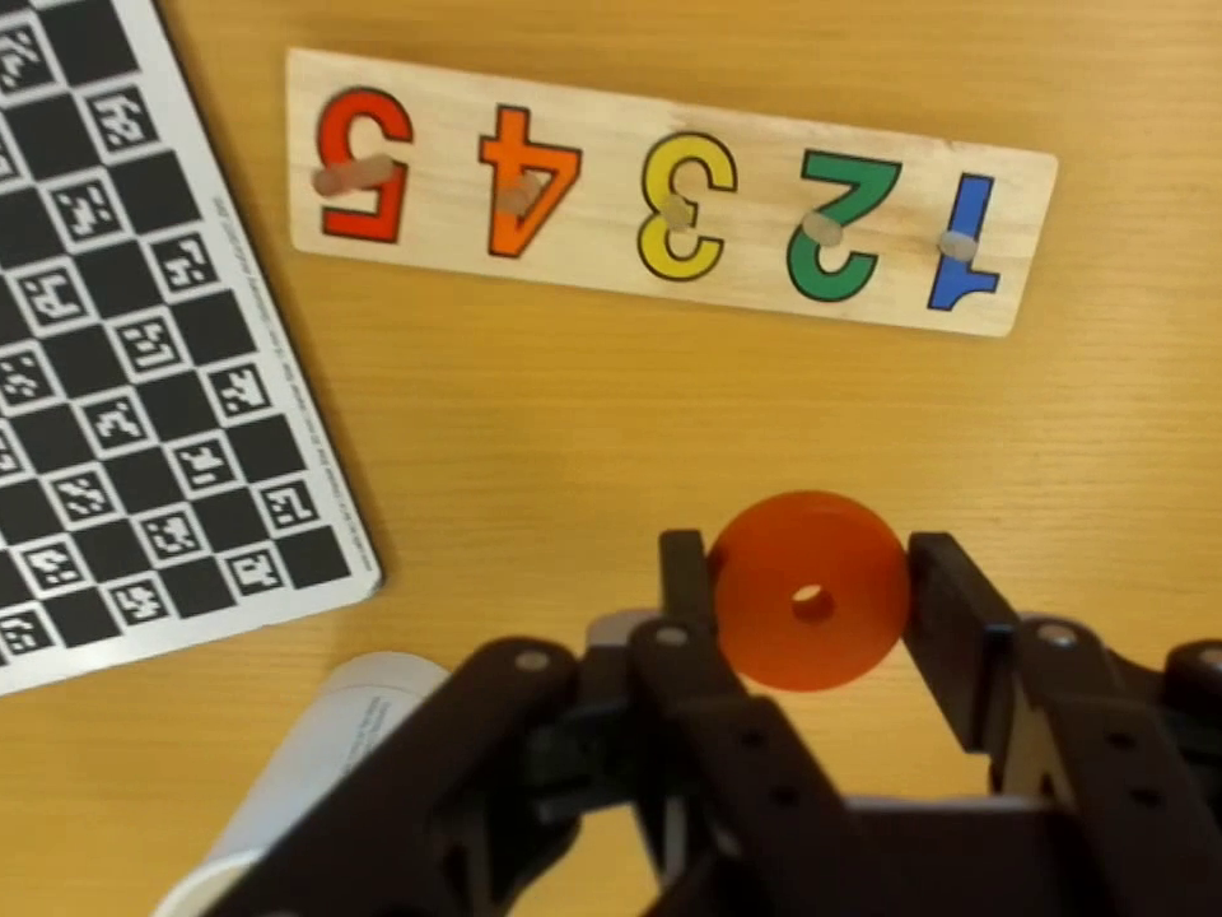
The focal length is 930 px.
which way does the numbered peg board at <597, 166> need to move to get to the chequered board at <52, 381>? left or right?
left
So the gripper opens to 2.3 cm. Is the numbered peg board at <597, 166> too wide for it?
yes
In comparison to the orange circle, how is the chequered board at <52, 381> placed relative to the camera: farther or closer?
farther
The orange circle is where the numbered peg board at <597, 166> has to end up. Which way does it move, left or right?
right
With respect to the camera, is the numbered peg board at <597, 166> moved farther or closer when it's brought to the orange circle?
closer
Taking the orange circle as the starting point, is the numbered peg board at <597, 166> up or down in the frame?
up
